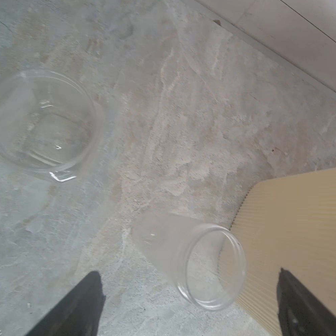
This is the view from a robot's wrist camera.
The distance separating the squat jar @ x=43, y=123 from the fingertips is 10.5 in.
